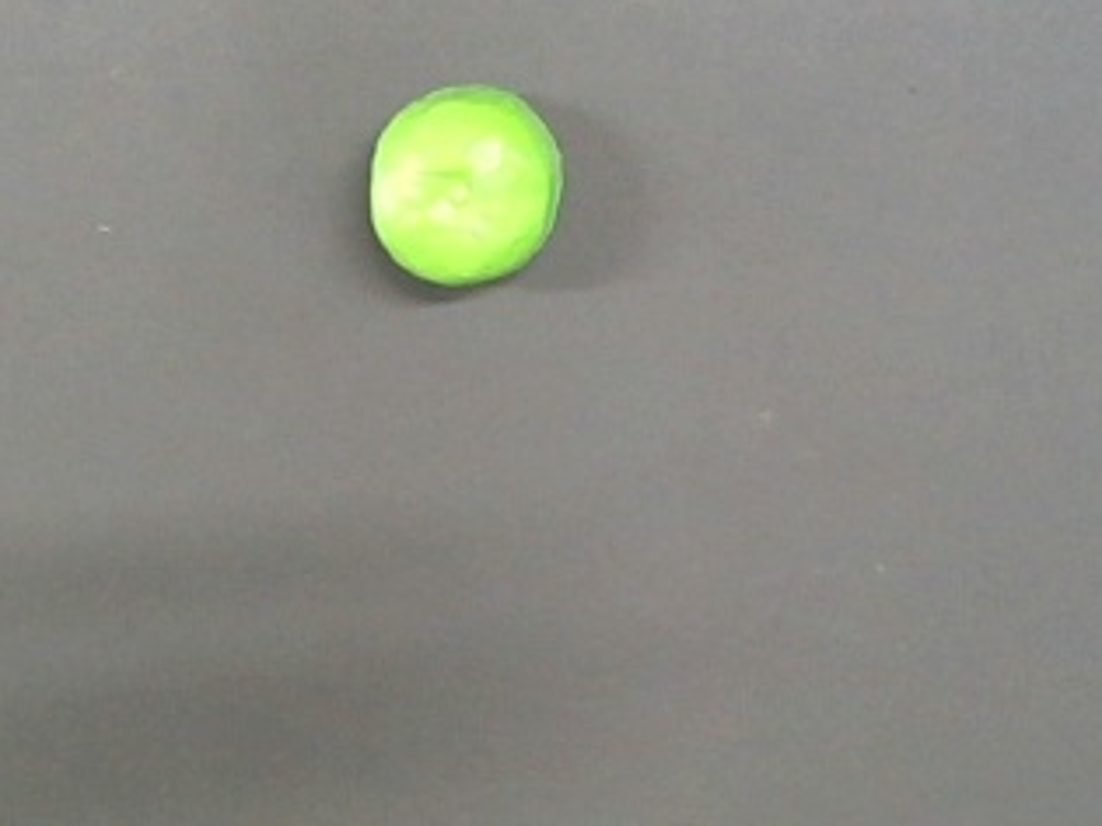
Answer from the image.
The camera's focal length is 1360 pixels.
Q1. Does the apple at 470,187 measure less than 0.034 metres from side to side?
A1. No

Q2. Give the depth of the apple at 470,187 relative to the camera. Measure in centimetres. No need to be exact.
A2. About 48 centimetres.

